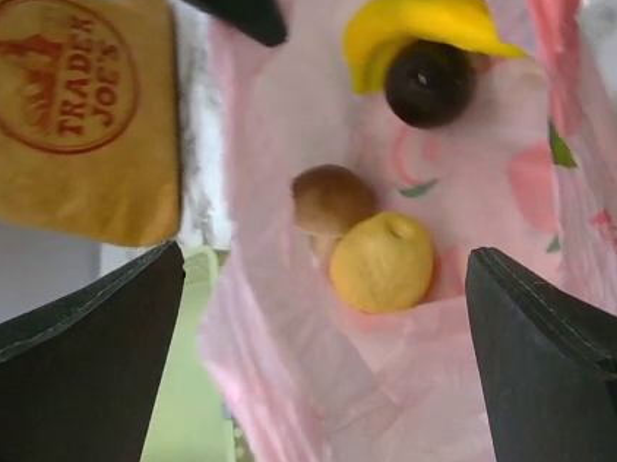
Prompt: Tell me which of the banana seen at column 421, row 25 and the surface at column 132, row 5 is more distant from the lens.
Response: the surface at column 132, row 5

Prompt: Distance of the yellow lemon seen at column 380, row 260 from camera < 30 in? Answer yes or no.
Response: yes

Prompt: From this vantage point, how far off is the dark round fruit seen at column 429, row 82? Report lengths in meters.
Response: 0.393 m

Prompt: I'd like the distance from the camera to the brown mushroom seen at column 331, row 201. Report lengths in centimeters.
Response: 44.3 cm

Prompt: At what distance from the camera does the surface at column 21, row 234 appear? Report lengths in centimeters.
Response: 75.9 cm

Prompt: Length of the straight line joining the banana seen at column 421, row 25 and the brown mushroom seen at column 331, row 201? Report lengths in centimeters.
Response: 14.6 cm

